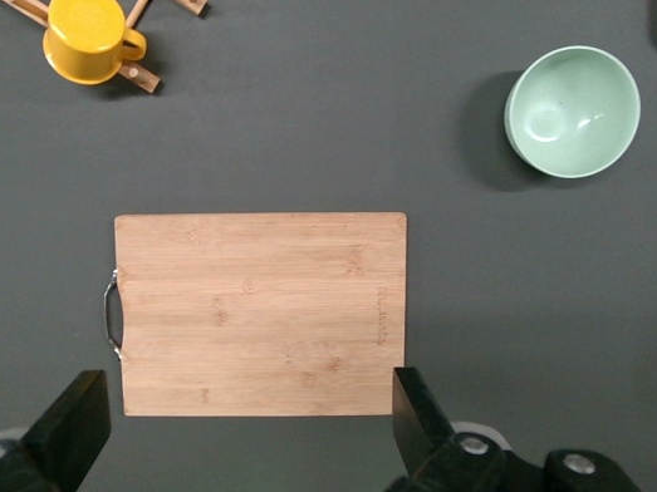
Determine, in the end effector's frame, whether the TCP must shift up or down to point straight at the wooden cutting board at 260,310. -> down
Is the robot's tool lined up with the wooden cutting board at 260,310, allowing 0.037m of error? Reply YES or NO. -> NO
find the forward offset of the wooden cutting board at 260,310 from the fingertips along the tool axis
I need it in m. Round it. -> 0.39m
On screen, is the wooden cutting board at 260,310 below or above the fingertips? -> above
